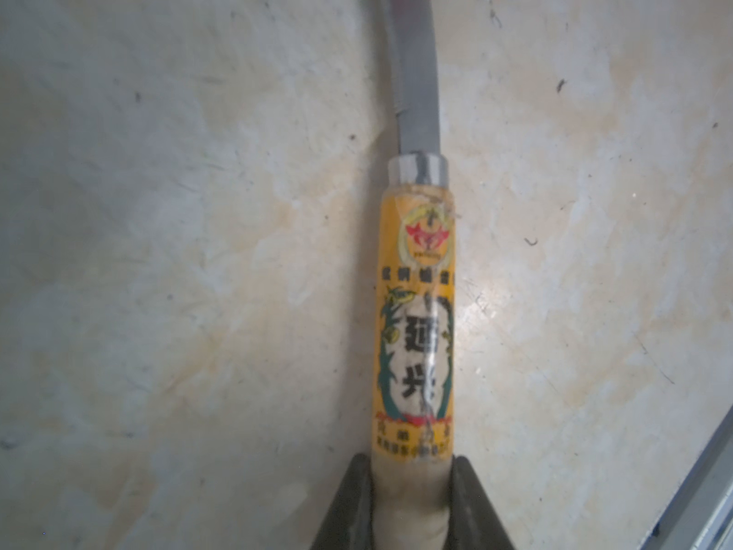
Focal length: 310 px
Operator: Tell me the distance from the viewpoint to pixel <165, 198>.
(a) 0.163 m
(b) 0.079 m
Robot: (b) 0.079 m
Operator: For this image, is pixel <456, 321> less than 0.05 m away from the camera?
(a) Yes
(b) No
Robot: (b) No
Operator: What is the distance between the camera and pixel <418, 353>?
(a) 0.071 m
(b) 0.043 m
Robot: (a) 0.071 m
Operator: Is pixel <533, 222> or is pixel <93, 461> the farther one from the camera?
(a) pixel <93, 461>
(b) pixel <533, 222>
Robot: (b) pixel <533, 222>
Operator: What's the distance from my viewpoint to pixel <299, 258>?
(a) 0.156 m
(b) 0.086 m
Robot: (b) 0.086 m
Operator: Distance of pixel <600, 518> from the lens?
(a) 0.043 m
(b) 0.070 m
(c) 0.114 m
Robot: (c) 0.114 m
